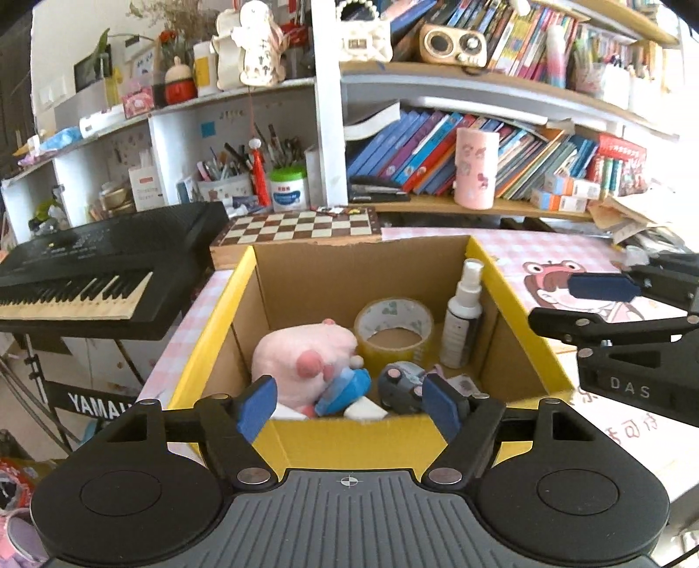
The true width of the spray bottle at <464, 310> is 3.2 cm.
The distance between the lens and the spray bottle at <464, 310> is 28.4 cm.
